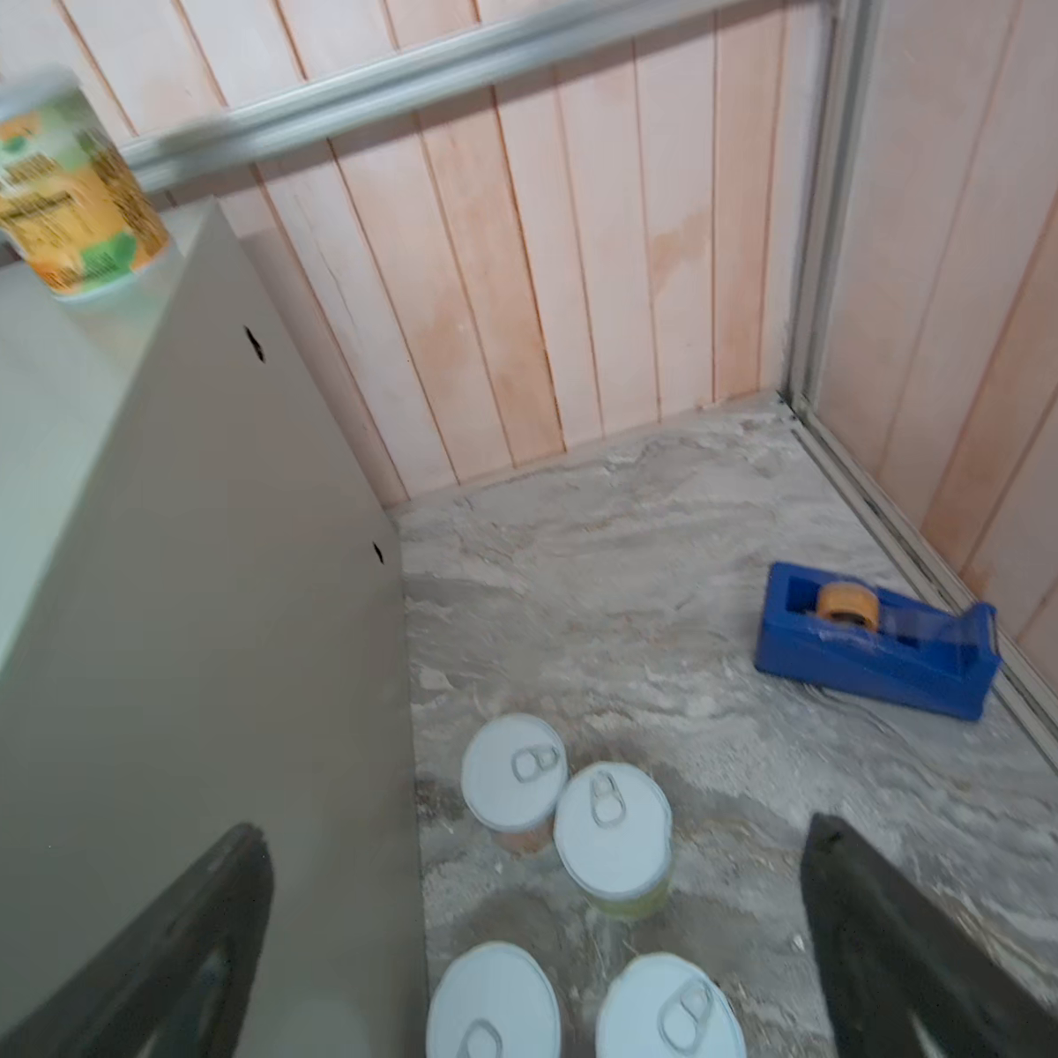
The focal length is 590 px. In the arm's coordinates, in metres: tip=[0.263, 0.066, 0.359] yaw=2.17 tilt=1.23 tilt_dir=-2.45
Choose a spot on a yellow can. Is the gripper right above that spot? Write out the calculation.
Yellow can: pixel (22, 145)
Going straight down, the gripper lands at: (661, 1024)
Error right in the picture: about -0.227 m
Error up in the picture: about 0.294 m
Picture right, in the arm's axes = (cos(yaw), sin(yaw)) = (cos(2.17), sin(2.17)) = (-0.564, 0.826)
Picture up, in the arm's axes = (-sin(yaw), cos(yaw)) = (-0.826, -0.564)
Move = error right * picture right + error up * picture up = -0.227 * (-0.564, 0.826) + 0.294 * (-0.826, -0.564) = (-0.115, -0.353) m
New position = tip + move = (0.263, 0.066) + (-0.115, -0.353) = (0.148, -0.287) m
Distance to move = sqrt((-0.115)^2 + (-0.353)^2) = 0.371 m
Lined up (within 0.02 m)? 0.371 >= 0.02, so no
